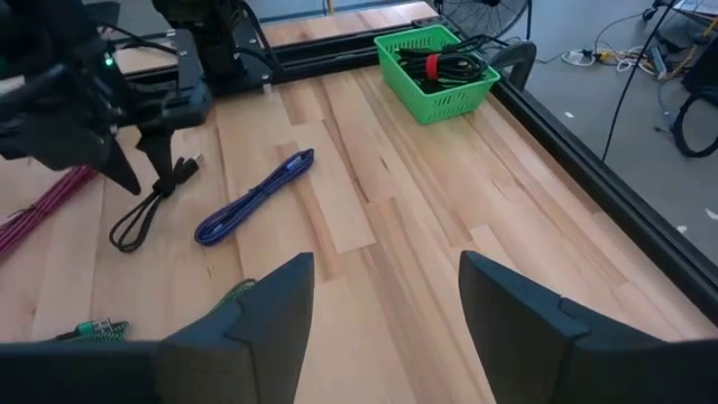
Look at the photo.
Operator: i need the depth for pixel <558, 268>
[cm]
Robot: approx. 35.7 centimeters
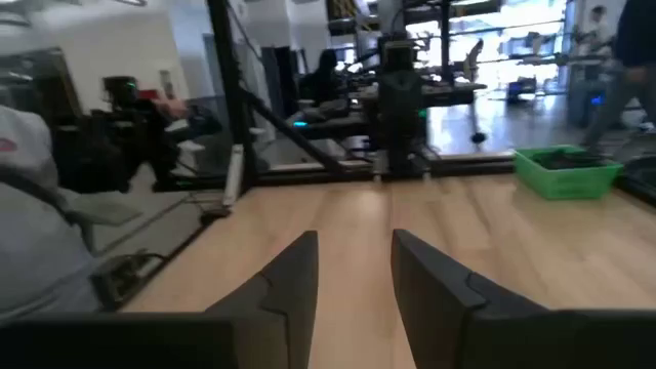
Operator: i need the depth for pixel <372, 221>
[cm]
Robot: approx. 56.2 centimeters
